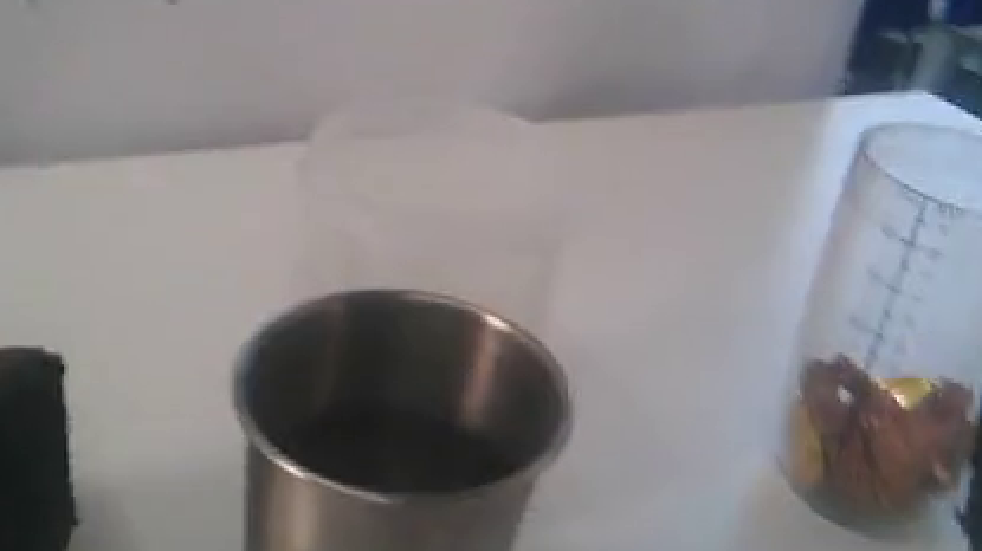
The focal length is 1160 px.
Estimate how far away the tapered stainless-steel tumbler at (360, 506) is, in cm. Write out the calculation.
Real size ≈ 7.0 cm
Endpoints: (244, 506), (526, 506)
Apparent size = 526 − 244 = 282 px
Depth = focal length × real size ÷ apparent size = 1160 × 7.0 ÷ 282 = 28.8 cm
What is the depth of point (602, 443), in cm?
47.9
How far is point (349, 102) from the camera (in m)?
0.732
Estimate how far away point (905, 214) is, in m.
0.407
